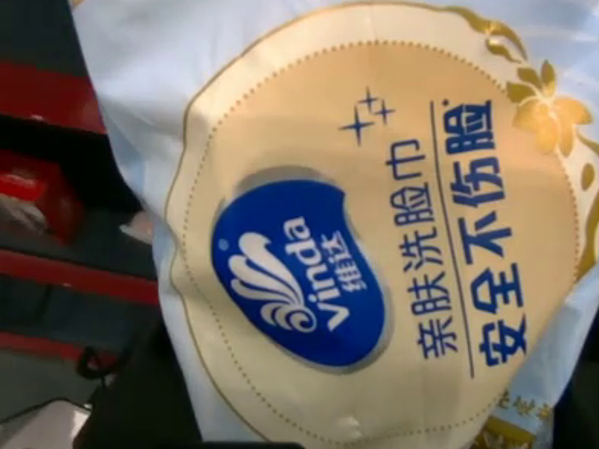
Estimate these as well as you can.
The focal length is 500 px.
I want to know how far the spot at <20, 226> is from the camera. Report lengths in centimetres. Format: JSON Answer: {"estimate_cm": 74.6}
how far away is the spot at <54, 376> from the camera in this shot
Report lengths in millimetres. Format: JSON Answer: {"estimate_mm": 1132}
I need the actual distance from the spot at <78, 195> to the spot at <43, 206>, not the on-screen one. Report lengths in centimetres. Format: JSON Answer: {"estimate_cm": 8.5}
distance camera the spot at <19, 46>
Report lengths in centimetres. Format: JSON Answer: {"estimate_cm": 38.2}
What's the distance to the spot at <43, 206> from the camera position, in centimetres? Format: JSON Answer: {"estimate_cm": 68.9}
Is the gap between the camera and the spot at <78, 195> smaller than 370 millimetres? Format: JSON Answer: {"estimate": false}
